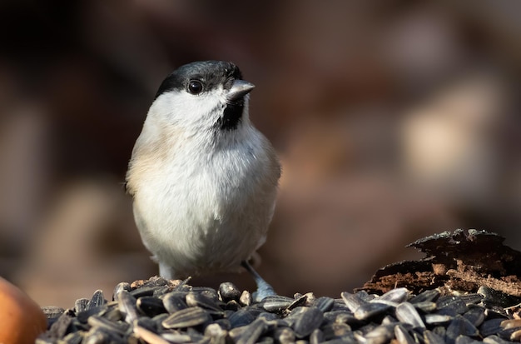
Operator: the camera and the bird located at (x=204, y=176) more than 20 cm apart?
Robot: Yes
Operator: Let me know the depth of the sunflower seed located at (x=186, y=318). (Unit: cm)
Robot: 23.8 cm
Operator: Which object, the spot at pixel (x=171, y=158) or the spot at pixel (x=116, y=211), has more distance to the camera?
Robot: The spot at pixel (x=116, y=211)
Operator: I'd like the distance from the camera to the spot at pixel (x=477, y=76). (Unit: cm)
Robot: 38.1 cm
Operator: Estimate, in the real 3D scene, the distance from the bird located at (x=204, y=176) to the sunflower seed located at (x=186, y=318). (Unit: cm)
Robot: 6.9 cm
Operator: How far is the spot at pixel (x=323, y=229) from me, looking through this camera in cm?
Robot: 38.5 cm
